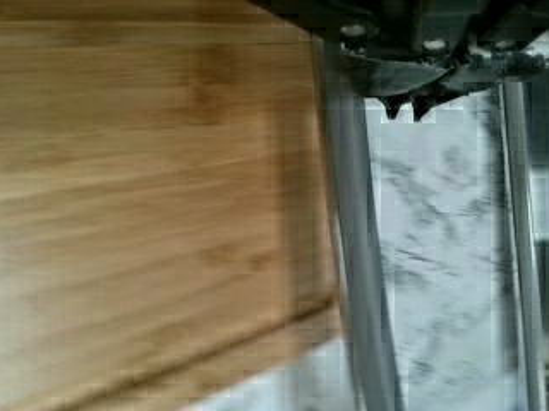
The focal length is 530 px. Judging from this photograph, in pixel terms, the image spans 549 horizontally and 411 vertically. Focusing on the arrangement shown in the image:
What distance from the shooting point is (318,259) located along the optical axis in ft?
0.728

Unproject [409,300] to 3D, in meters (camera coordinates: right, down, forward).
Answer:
(0.072, 0.051, 0.280)

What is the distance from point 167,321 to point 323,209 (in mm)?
78

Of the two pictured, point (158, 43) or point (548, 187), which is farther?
point (548, 187)

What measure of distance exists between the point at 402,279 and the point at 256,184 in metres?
0.115

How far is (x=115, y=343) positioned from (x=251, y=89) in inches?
4.01

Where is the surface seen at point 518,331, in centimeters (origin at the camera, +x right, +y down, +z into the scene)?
(15.8, 8.2, 33.3)

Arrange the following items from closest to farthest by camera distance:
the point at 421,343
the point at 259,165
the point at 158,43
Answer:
the point at 158,43 < the point at 259,165 < the point at 421,343

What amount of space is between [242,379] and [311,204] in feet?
0.241

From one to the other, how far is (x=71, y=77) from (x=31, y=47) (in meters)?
0.013

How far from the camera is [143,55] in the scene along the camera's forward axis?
7.04 inches

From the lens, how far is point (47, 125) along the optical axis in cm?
16.3

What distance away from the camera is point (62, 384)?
0.168 meters

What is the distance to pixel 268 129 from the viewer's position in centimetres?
20.7

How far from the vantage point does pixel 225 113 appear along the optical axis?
196mm

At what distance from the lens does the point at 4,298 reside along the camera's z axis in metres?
0.159

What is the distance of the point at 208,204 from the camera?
0.634 feet

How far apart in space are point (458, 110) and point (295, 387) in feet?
0.588

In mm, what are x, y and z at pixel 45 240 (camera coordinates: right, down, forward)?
(-68, 10, 164)

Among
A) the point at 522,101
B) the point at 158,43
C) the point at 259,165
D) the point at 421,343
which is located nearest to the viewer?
the point at 158,43

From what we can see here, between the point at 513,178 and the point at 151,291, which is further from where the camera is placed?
the point at 513,178

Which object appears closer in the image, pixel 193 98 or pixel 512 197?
pixel 193 98

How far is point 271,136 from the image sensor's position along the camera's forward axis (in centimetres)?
20.8
